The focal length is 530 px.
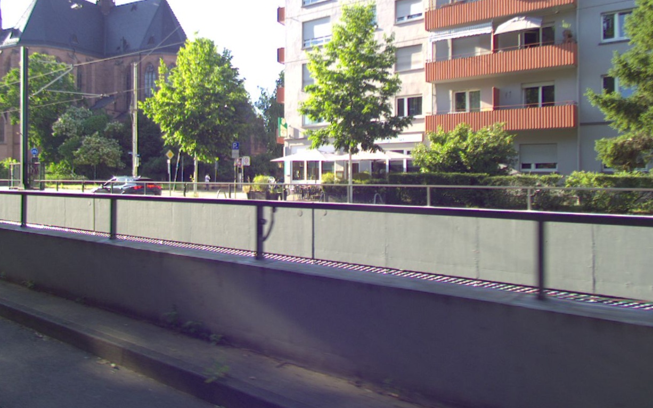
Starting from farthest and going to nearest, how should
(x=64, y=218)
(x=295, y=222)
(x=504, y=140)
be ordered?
(x=504, y=140)
(x=64, y=218)
(x=295, y=222)

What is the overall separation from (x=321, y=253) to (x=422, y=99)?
87.3 ft

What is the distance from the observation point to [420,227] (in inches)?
464

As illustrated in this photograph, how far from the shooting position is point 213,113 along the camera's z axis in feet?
98.4

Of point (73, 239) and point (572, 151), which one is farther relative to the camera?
point (572, 151)

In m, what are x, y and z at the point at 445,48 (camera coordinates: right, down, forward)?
(6.65, -8.57, 30.71)

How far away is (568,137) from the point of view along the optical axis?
2768 centimetres

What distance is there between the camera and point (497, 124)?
28442 millimetres

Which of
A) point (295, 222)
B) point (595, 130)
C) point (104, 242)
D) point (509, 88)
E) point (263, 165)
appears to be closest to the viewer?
point (295, 222)

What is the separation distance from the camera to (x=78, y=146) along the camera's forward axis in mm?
59247

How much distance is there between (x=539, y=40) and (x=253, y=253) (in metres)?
26.3

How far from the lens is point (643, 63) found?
2131 cm

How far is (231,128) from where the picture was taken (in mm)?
28228

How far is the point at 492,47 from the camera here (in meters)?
28.4

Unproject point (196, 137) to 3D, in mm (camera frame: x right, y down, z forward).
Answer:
(-7021, -3449, 27836)

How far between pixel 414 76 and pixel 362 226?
2121 centimetres

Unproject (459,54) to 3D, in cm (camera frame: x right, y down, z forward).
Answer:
(738, -816, 3045)

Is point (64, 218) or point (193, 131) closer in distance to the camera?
point (64, 218)

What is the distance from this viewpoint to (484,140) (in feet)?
82.2

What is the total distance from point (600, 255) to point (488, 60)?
2049 cm

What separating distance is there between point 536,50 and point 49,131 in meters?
61.4

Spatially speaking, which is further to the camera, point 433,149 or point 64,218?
point 433,149

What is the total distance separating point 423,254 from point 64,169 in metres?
60.3
